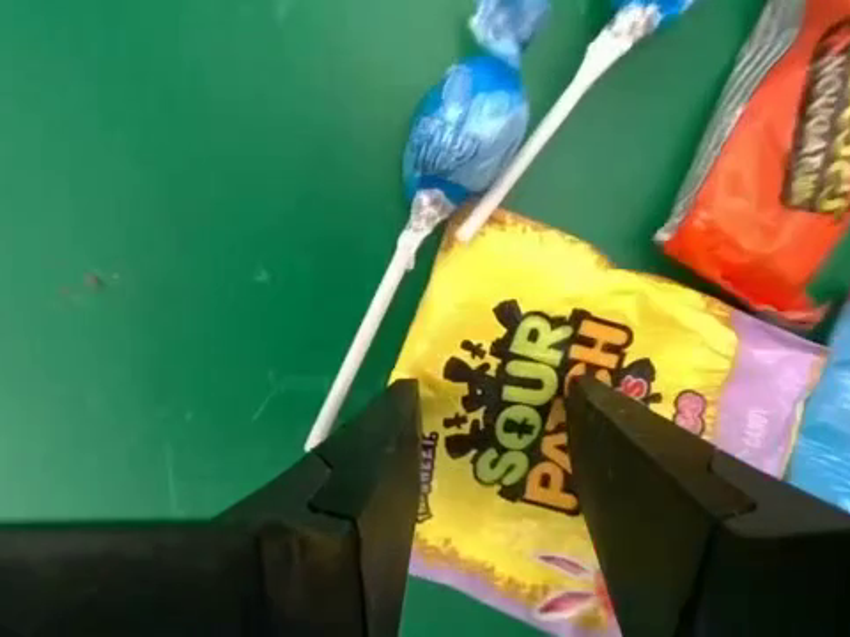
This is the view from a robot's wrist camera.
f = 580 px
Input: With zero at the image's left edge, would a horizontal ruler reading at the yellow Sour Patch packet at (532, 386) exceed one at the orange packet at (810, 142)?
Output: no
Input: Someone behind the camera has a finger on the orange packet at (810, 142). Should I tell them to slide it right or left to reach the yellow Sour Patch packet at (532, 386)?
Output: left
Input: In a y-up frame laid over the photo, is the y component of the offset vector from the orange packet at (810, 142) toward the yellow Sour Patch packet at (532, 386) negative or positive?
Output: negative
